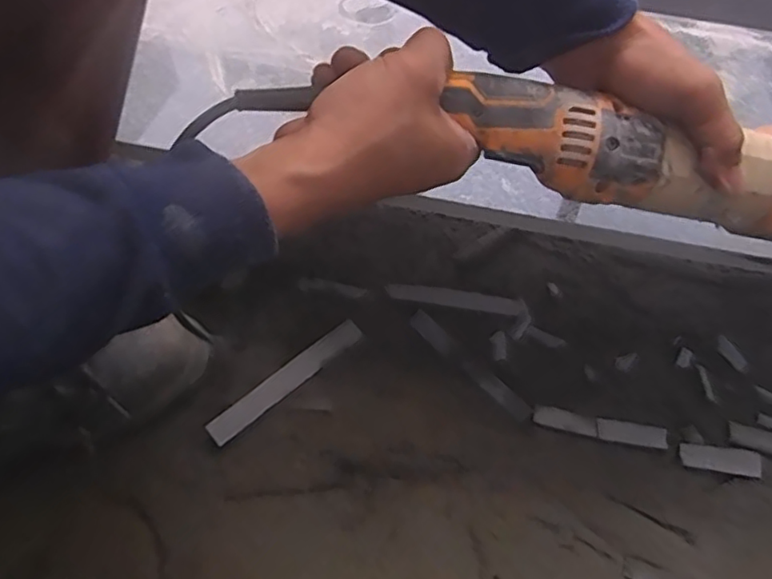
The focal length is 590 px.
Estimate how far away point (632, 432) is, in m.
0.581
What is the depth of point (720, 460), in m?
0.566
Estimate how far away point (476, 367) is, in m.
0.616
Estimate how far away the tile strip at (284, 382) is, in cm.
58.7
